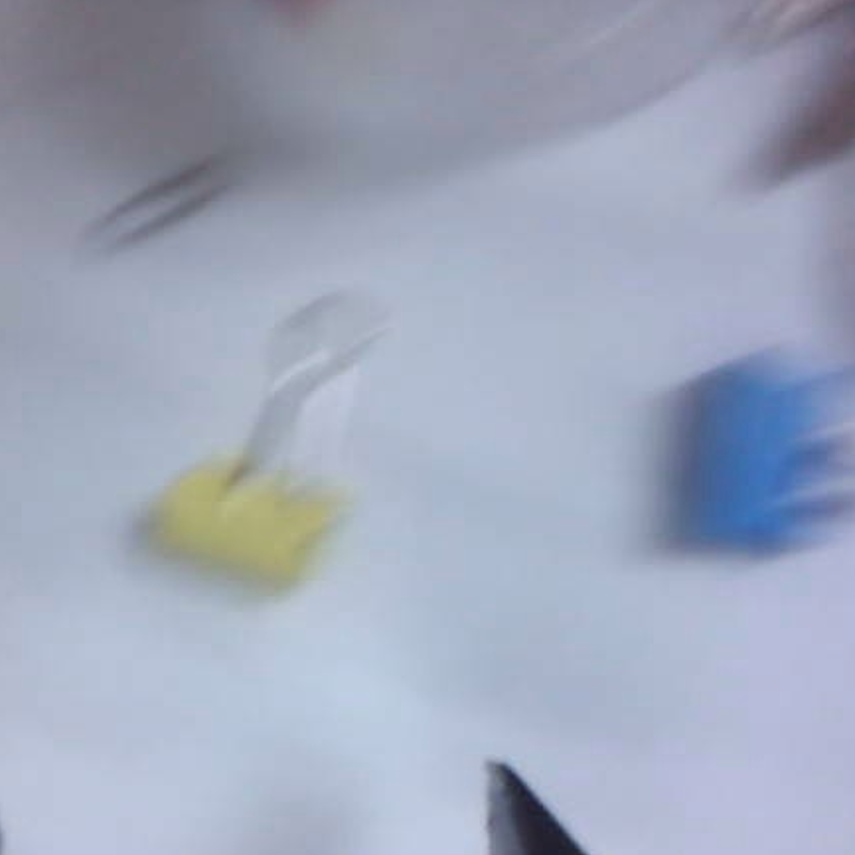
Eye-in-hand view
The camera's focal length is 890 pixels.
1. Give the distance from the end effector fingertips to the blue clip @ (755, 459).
Distance is 0.084 m.
